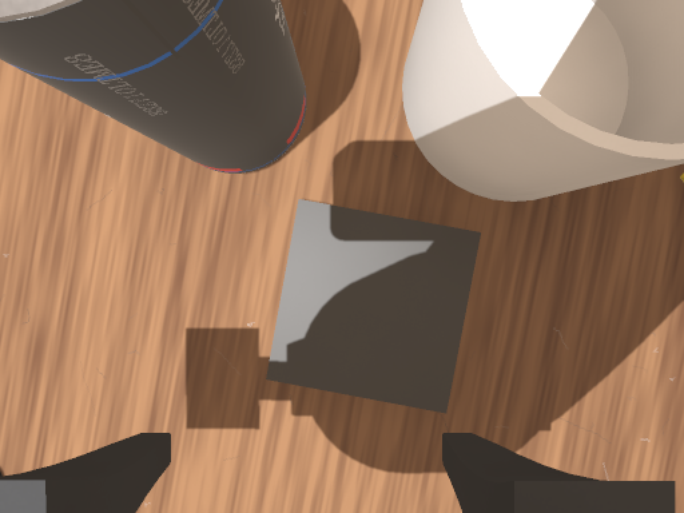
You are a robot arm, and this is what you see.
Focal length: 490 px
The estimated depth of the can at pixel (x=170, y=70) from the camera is 8.3 centimetres.
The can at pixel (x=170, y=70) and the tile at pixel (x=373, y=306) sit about 11.7 centimetres from each other.
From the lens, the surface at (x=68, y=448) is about 19.1 centimetres away.
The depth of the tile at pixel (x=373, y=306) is 18.1 centimetres.
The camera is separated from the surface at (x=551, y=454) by 18.8 centimetres.
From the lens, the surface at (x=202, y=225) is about 18.8 centimetres away.
